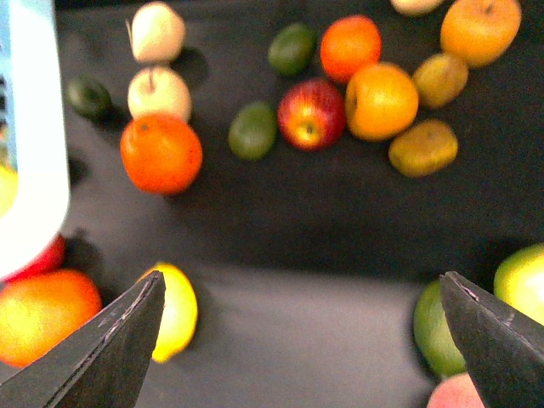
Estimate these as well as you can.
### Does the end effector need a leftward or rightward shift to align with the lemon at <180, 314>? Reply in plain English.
Easy: left.

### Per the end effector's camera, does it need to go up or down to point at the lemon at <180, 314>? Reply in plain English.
Shift down.

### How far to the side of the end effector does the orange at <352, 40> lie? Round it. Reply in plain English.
4 in right, roughly.

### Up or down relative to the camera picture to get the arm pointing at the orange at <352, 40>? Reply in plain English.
Looks like up.

